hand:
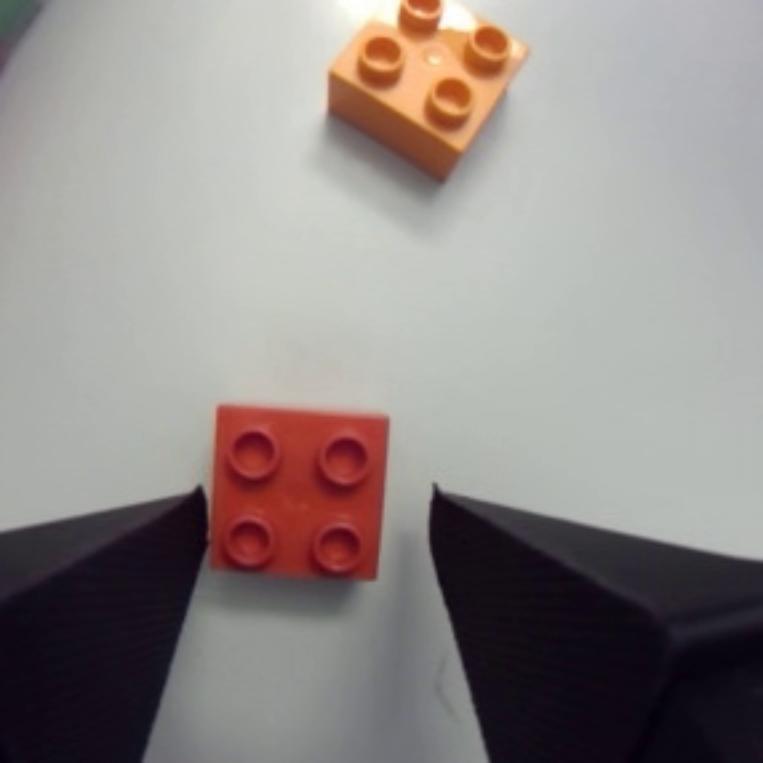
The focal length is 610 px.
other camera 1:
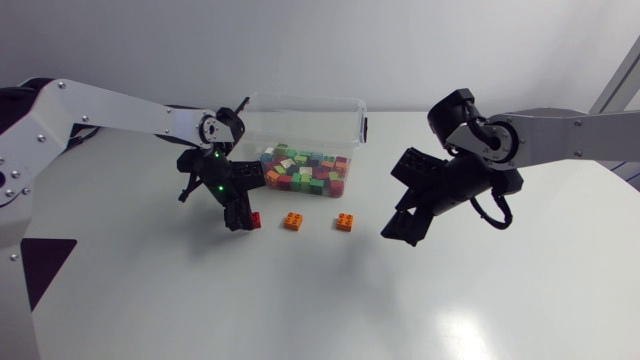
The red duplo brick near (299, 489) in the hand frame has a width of 32 millimetres.
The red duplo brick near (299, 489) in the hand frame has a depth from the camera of 108 millimetres.
